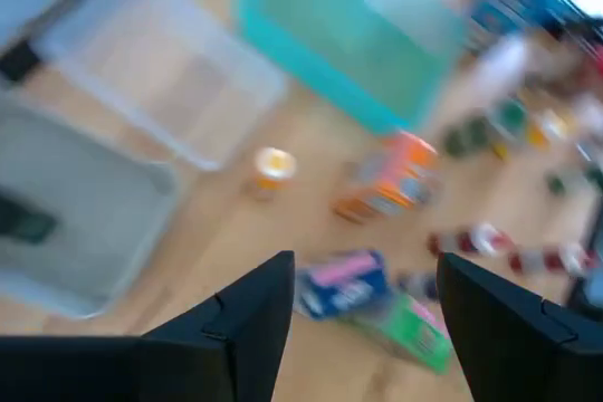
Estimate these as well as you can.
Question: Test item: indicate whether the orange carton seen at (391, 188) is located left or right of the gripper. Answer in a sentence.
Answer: That's right.

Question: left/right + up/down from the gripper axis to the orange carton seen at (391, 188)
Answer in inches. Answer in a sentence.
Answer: It's 1.7 inches right and 1.7 inches down in the gripper's frame.

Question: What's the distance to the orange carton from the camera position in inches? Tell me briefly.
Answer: Roughly 13.0 inches from the viewpoint.

